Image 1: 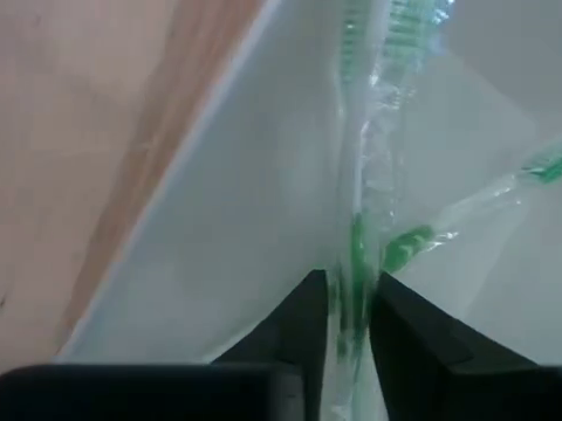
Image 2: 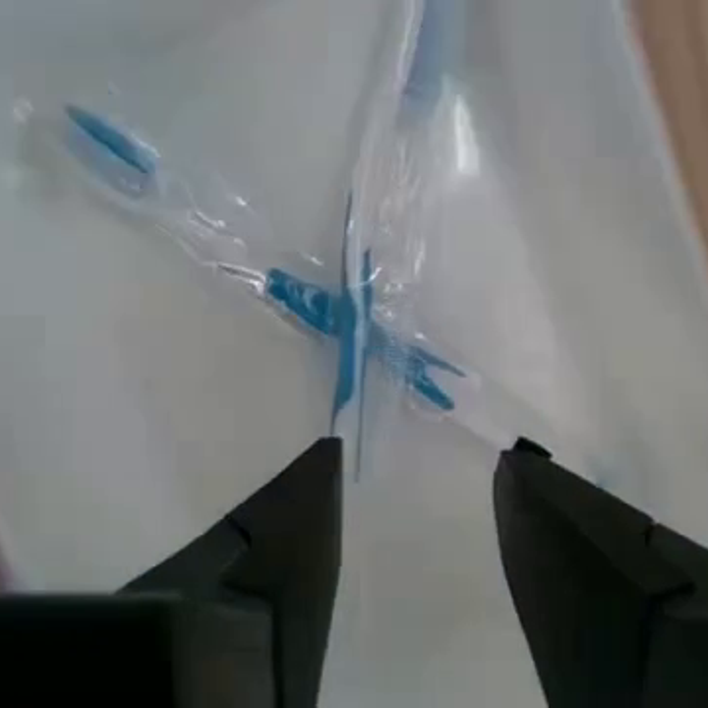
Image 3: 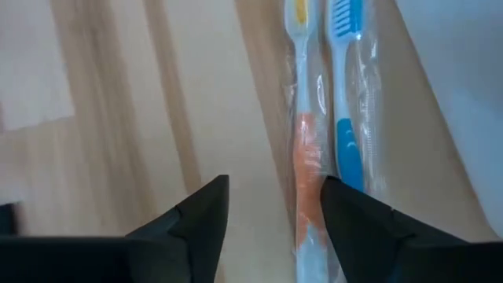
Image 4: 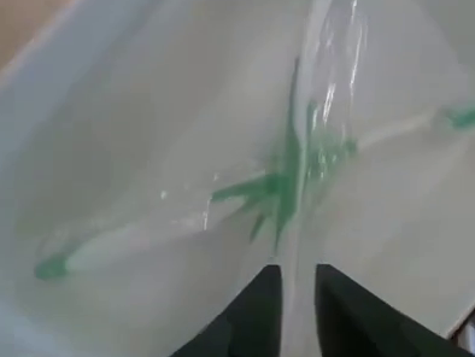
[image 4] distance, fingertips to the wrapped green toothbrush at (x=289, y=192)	5.7 cm.
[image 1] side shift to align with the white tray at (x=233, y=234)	4.1 cm left.
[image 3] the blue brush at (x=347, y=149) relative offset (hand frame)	3.4 cm right, then 1.1 cm up, then 1.4 cm forward.
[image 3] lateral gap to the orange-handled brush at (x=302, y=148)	1.4 cm right.
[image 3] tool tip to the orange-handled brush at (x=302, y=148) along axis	1.9 cm.
